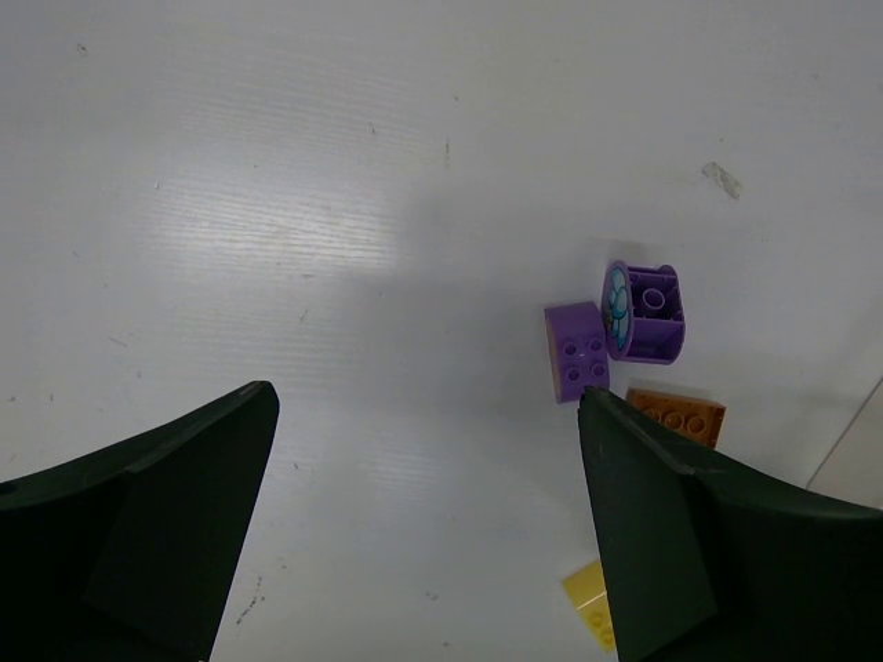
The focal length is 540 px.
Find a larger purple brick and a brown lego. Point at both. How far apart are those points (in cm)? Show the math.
Larger purple brick: pixel (574, 327), depth ≈ 33.1 cm
Brown lego: pixel (691, 417), depth ≈ 35.4 cm
Difference in the image plane ≈ 10.2 cm
Depth difference = 35.4 - 33.1 = 2.3 cm
Total distance = sqrt(difference in the image plane^2 + depth difference^2) = sqrt(10.2^2 + 2.3^2) = 10.5 cm
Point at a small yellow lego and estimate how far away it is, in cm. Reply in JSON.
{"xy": [584, 586], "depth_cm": 37.1}
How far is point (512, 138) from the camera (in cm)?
32.7
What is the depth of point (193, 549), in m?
0.107
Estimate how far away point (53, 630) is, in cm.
7.4
